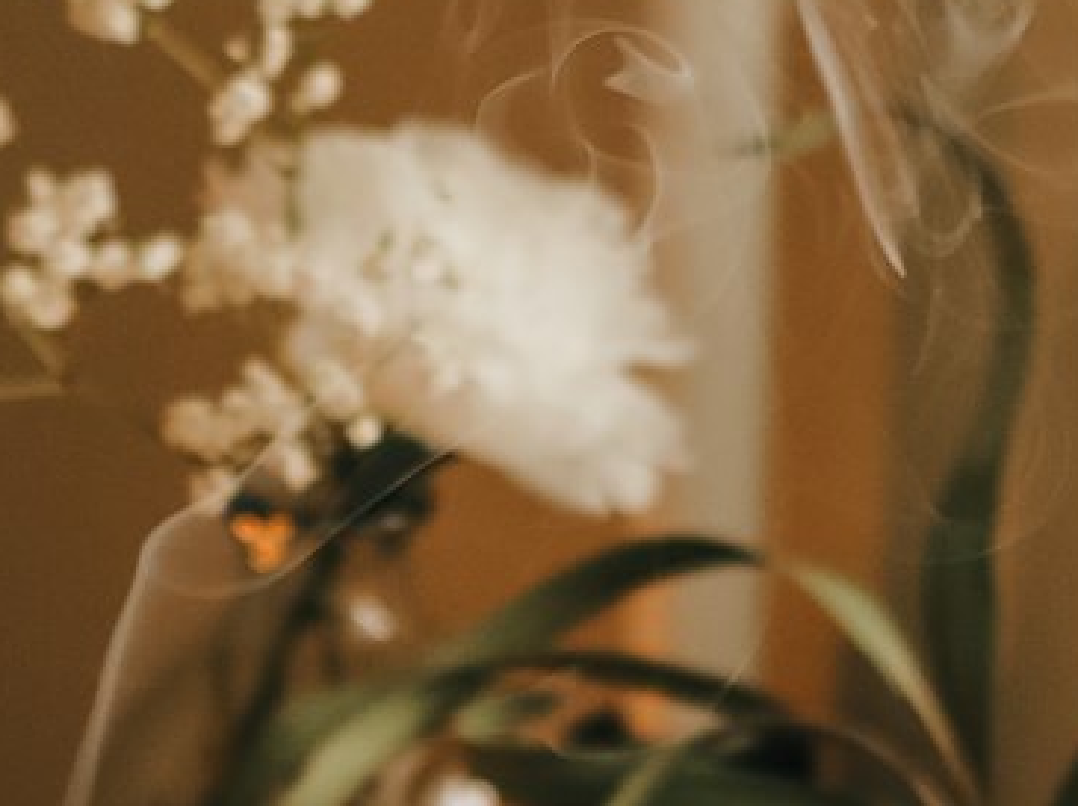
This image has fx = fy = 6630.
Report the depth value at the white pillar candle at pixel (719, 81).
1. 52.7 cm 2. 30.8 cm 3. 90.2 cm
3.

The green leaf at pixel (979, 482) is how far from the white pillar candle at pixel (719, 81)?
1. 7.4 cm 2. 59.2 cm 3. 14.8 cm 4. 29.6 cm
1.

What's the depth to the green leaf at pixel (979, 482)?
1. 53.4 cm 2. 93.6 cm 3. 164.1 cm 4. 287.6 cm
2.

